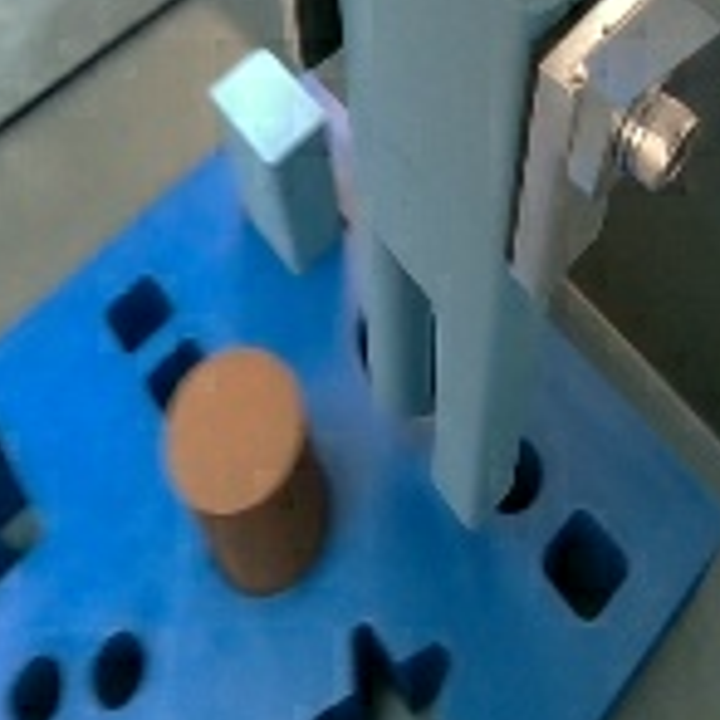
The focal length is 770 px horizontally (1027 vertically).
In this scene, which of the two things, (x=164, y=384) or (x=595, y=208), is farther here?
(x=164, y=384)

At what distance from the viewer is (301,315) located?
0.30m

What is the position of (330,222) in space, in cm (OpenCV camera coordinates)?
(-1.1, -4.1, 30.1)

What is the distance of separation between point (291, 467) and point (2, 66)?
314mm

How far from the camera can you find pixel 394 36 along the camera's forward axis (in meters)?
0.13

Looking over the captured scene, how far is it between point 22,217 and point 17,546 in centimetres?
14.7

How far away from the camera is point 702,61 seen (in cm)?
26.2

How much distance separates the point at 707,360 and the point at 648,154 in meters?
0.22

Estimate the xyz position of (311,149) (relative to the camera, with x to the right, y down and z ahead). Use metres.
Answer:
(-0.017, -0.057, 0.271)

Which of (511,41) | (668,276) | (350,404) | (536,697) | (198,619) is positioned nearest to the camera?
(511,41)

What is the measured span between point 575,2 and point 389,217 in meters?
0.07

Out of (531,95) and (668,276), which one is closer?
(531,95)

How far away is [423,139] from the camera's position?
0.14 meters

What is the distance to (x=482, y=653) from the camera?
23.9 centimetres

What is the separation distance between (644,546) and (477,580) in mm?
54

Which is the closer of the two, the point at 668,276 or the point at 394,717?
the point at 394,717

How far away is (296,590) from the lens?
0.26m

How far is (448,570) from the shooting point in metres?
0.25

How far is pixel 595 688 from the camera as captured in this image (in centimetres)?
23.2

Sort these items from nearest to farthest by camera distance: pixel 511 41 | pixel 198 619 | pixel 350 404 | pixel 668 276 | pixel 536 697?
pixel 511 41 → pixel 536 697 → pixel 198 619 → pixel 350 404 → pixel 668 276

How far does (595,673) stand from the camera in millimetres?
233

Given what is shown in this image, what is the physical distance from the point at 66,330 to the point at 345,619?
14.6 cm

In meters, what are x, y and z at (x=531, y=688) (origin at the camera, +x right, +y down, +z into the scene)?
(0.052, 0.074, 0.234)
